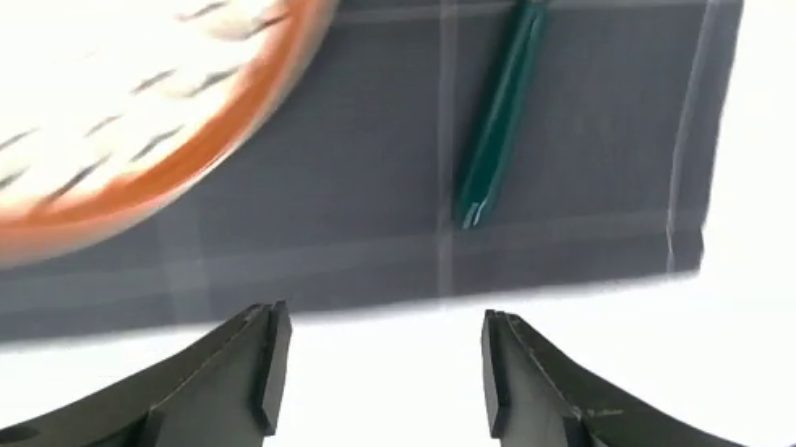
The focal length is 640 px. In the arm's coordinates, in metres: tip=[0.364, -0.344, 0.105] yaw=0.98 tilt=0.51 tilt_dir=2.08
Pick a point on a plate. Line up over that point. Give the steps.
Plate: at (106, 18)
Spot straight below the gripper: (329, 195)
Error right in the image ≈ -0.063 m
Error up in the image ≈ 0.062 m
Image right, in the arm's axes = (cos(yaw), sin(yaw)) = (cos(0.98), sin(0.98)) = (0.557, 0.830)
Image up, in the arm's axes = (-sin(yaw), cos(yaw)) = (-0.830, 0.557)
Move = error right × image right + error up × image up = -0.063 × (0.557, 0.830) + 0.062 × (-0.830, 0.557) = (-0.087, -0.018) m
Target = tip + move = (0.364, -0.344) + (-0.087, -0.018) = (0.277, -0.362) m
Distance to move = √((-0.087)² + (-0.018)²) = 0.089 m
Lined up before moving (within 0.02 m)? 0.089 ≥ 0.02, so no
